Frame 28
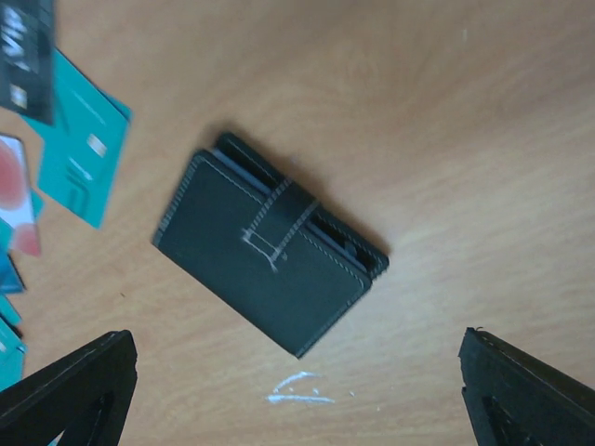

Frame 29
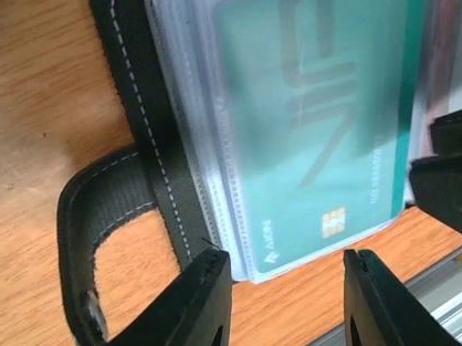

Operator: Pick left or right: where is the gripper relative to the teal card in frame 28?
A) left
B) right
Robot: B) right
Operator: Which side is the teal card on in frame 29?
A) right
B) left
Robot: A) right
